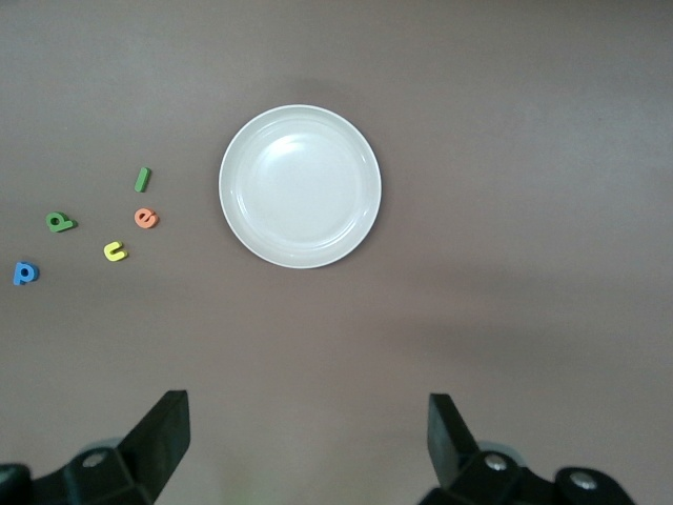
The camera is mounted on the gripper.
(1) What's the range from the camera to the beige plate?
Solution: Roughly 517 millimeters
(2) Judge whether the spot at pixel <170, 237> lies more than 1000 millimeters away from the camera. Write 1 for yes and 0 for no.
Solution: 0
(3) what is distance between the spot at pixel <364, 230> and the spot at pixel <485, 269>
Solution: Roughly 172 millimeters
